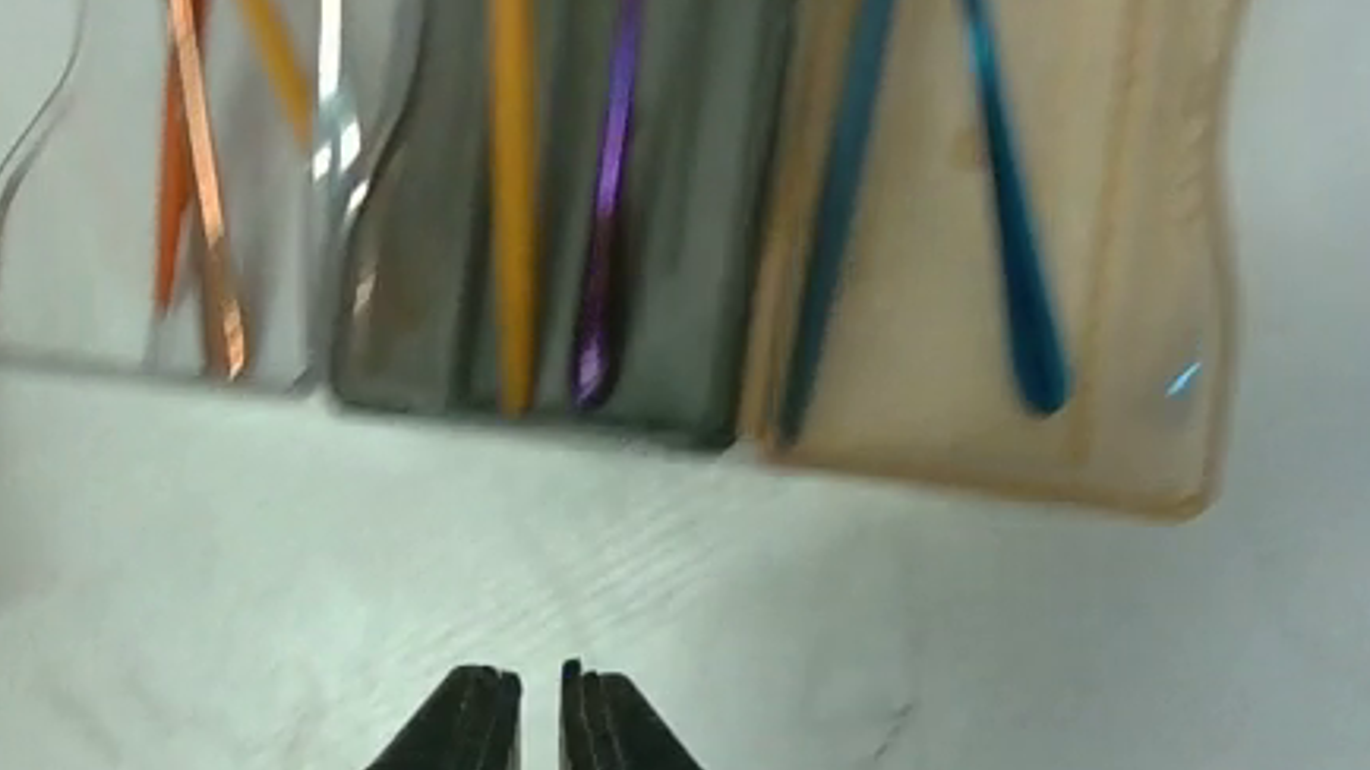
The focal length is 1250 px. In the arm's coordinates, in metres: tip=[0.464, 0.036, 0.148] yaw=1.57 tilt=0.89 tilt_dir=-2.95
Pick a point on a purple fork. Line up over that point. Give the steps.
Purple fork: at (598, 320)
Going straight down, the gripper lands at: (665, 602)
Error right in the picture ≈ -0.015 m
Error up in the picture ≈ 0.066 m
Picture right, in the arm's axes = (cos(yaw), sin(yaw)) = (cos(1.57), sin(1.57)) = (0.001, 1.000)
Picture up, in the arm's axes = (-sin(yaw), cos(yaw)) = (-1.000, 0.001)
Move = error right × picture right + error up × picture up = -0.015 × (0.001, 1.000) + 0.066 × (-1.000, 0.001) = (-0.066, -0.015) m
Goal = tip + move = (0.464, 0.036) + (-0.066, -0.015) = (0.398, 0.021) m
Length of the move = √((-0.066)² + (-0.015)²) = 0.068 m
Already lined up (within 0.02 m)? 0.068 ≥ 0.02, so no
